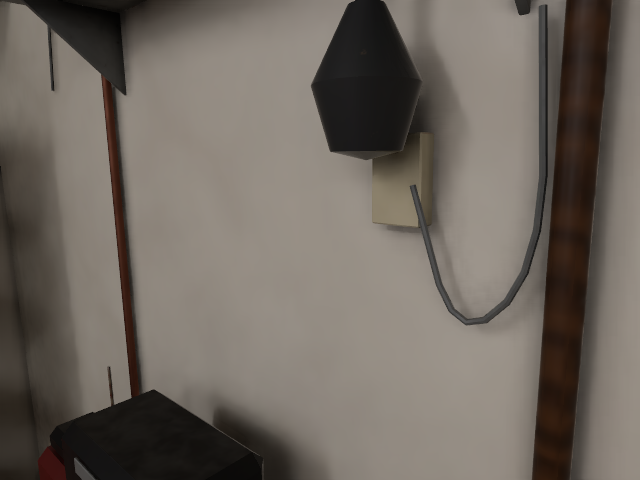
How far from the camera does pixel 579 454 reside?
497mm

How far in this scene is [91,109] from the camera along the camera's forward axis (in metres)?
1.176

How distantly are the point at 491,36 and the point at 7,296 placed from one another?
198.1 cm

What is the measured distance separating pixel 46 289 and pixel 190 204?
98.9 centimetres

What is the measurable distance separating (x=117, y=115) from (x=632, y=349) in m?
1.066

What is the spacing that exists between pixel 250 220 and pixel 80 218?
0.749 m

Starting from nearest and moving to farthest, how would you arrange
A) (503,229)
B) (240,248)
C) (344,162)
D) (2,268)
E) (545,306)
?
(545,306)
(503,229)
(344,162)
(240,248)
(2,268)

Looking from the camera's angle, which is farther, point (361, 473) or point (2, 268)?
point (2, 268)

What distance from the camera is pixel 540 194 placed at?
1.501 feet

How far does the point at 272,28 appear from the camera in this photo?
2.338ft

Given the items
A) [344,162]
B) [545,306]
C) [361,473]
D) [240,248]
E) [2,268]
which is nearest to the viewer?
[545,306]

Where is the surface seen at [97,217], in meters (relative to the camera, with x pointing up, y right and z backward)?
(0.059, -0.583, -1.244)

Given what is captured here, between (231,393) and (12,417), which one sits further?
(12,417)

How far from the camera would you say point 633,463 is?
0.464m

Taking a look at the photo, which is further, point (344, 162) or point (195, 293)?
point (195, 293)

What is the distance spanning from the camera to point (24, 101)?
149.8 cm

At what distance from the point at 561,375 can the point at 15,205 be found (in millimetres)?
1855

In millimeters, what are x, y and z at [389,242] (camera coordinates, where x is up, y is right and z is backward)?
(-3, 91, -623)

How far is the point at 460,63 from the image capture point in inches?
20.63

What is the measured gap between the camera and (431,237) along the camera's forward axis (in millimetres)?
580

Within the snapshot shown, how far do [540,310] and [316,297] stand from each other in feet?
1.083

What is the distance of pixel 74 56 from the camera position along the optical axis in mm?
1199

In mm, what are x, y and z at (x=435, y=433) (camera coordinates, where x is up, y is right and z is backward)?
(-251, 150, -617)
